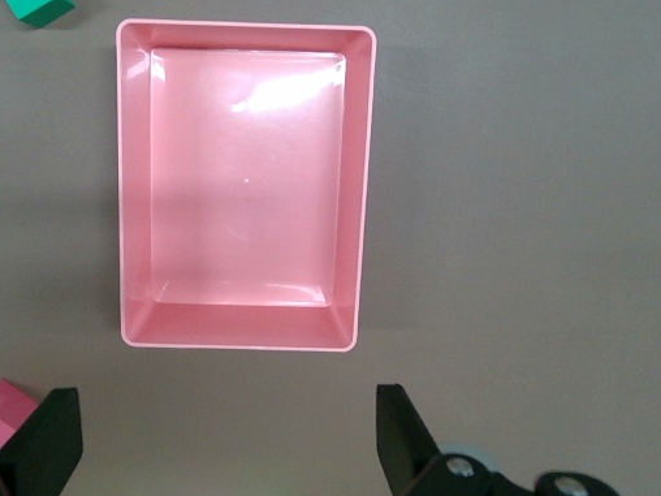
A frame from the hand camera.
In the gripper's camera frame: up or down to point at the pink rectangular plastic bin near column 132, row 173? up
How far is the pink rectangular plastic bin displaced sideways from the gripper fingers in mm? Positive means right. -122
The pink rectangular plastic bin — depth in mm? 530
